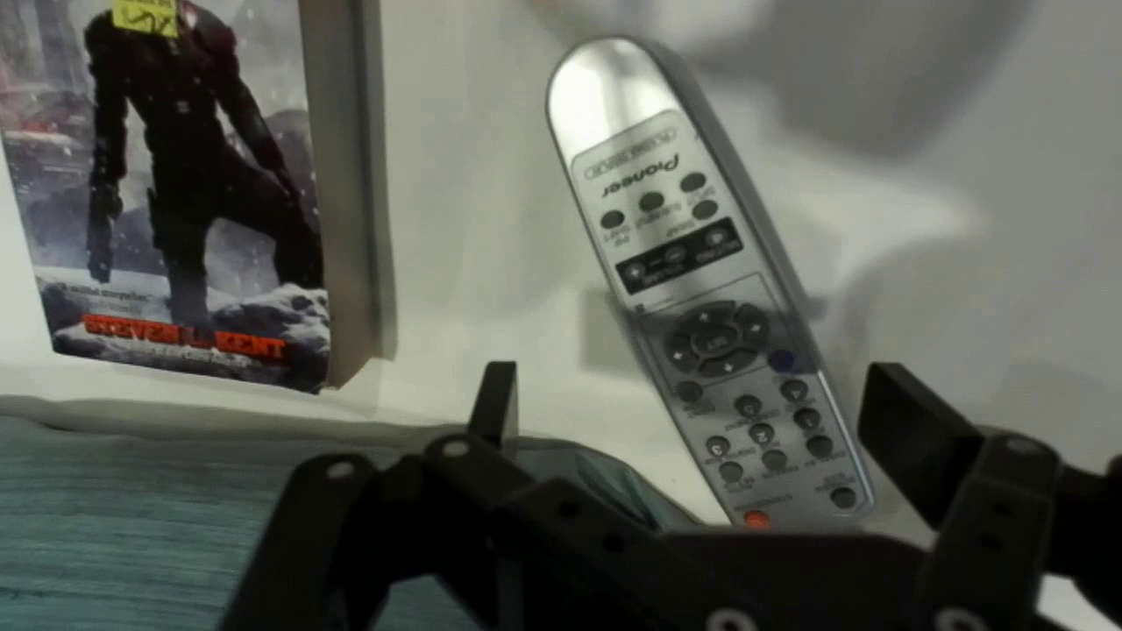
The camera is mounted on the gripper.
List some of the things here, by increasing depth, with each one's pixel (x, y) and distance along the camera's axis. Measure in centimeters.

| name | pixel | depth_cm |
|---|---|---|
| silver remote control | [700, 276] | 18.0 |
| teal fabric | [97, 532] | 18.1 |

